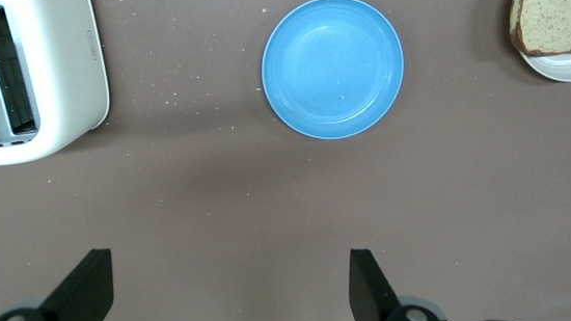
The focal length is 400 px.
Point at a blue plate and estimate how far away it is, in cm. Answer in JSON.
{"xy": [333, 58], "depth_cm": 57.1}
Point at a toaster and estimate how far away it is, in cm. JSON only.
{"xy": [22, 6], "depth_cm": 38.9}
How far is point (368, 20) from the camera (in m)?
0.55
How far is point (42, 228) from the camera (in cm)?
60.8
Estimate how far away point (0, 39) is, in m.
0.41
